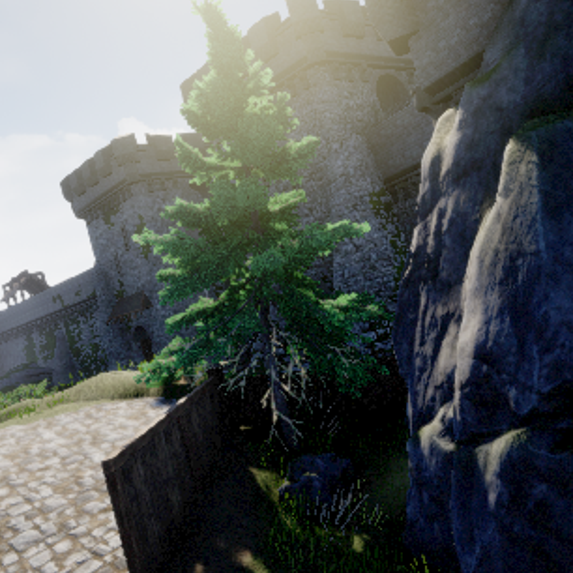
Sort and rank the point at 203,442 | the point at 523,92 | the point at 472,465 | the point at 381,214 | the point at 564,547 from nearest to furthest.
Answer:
the point at 564,547
the point at 472,465
the point at 523,92
the point at 203,442
the point at 381,214

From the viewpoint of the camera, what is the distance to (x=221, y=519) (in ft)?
34.3

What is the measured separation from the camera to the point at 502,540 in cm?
712

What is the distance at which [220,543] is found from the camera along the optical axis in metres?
9.80

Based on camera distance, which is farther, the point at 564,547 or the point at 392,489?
the point at 392,489

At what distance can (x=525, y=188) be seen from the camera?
7.76m

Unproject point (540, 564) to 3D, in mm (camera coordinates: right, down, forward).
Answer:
(2892, 3126, 6702)

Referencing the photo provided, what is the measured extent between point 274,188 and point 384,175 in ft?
21.1

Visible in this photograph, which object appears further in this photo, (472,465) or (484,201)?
(484,201)

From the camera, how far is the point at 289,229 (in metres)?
13.5

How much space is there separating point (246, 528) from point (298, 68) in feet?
76.0

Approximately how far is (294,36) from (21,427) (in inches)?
801

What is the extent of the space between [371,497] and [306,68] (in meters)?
21.6

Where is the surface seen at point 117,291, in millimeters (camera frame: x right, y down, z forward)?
(-12873, 151, 49157)

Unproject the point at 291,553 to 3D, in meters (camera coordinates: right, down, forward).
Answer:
(0.14, 4.15, 9.83)

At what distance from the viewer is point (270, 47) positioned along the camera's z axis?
28849mm

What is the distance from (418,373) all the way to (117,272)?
4091 cm

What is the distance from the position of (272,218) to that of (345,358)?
12.7ft

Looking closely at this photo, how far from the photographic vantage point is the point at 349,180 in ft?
90.8

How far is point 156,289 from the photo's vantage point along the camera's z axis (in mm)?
43657

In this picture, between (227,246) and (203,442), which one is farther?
(227,246)

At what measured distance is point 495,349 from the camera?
301 inches

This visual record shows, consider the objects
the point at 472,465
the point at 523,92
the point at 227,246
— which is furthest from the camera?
the point at 227,246
